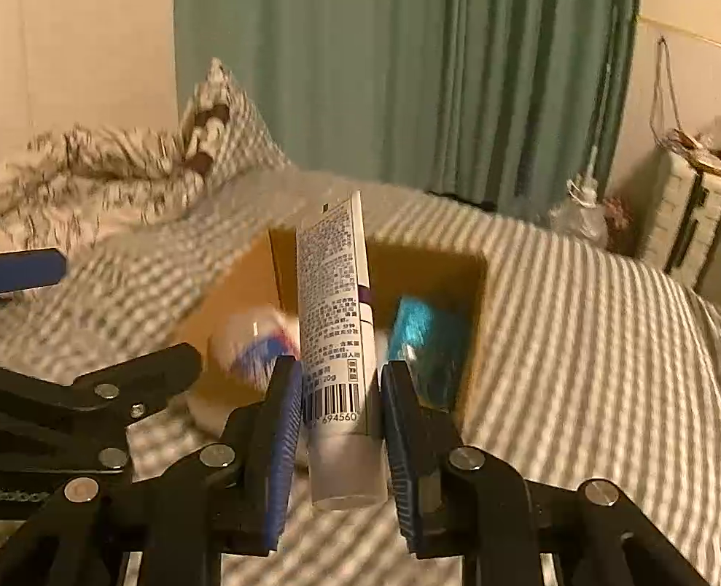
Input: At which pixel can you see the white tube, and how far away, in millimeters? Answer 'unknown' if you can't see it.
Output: x=340, y=342, 128 mm
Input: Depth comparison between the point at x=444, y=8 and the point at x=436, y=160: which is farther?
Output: the point at x=436, y=160
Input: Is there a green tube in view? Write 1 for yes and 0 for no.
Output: 0
